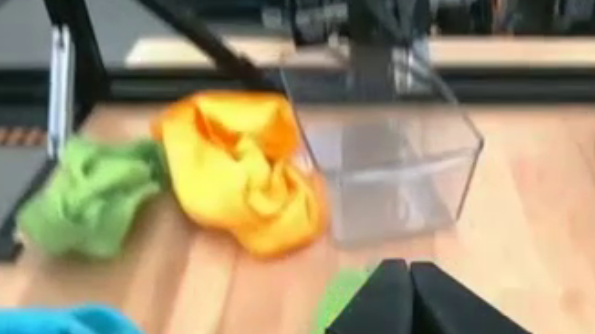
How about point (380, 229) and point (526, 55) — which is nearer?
point (380, 229)

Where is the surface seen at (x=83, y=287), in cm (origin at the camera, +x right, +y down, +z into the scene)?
(-18.8, 10.7, 54.1)

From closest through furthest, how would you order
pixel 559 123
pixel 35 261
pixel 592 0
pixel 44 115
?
pixel 35 261, pixel 559 123, pixel 44 115, pixel 592 0

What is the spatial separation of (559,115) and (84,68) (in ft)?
1.912

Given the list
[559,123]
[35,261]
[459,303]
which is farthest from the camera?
[559,123]

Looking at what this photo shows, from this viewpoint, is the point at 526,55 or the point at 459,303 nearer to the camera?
the point at 459,303

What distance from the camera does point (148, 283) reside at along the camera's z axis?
0.538m

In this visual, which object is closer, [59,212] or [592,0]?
[59,212]

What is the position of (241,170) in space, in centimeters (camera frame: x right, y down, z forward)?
(-5.3, 0.4, 59.1)

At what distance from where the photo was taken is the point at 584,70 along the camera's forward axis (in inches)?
29.31

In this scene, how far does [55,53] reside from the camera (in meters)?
0.715

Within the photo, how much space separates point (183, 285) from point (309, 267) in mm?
112

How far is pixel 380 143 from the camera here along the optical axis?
2.003ft

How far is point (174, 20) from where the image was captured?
0.707 metres

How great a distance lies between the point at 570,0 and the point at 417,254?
6.019 ft

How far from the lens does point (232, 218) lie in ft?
1.821

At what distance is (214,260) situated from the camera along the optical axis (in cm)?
55.3

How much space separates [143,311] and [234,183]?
141mm

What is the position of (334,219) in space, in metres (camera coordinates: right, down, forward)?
(0.035, 0.048, 0.531)

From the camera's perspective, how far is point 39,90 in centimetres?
79.4

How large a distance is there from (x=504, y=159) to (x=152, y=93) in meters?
0.440

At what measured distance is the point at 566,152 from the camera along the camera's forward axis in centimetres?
63.9

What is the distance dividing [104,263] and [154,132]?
15.6cm
